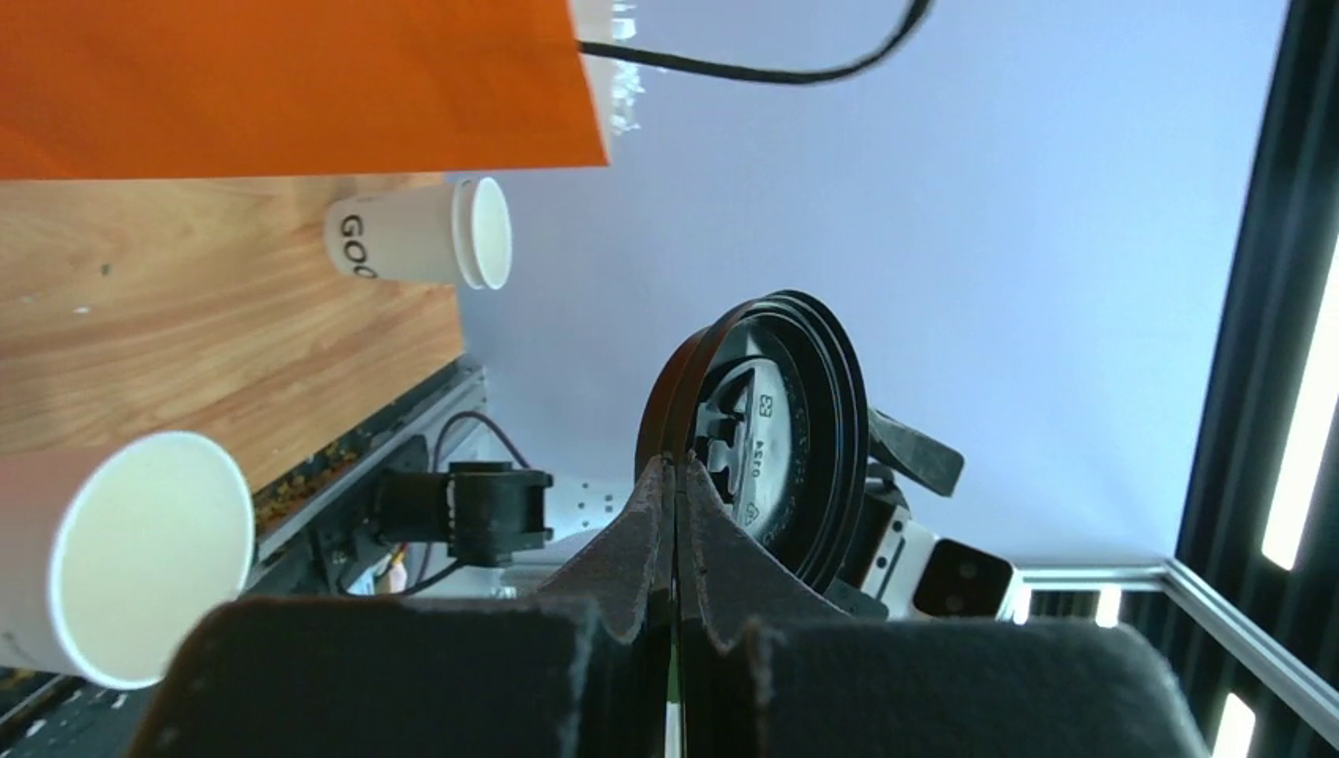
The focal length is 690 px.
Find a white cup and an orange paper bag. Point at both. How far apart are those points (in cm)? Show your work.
White cup: pixel (127, 520), depth ≈ 27.1 cm
Orange paper bag: pixel (155, 87), depth ≈ 21.8 cm
Difference in the image plane ≈ 15.9 cm
Depth difference = 27.1 - 21.8 = 5.3 cm
Distance = √(difference in the image plane² + depth difference²) = √(15.9² + 5.3²) = 16.8 cm
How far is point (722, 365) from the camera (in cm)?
17.3
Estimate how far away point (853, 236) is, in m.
0.828
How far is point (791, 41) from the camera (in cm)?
76.9
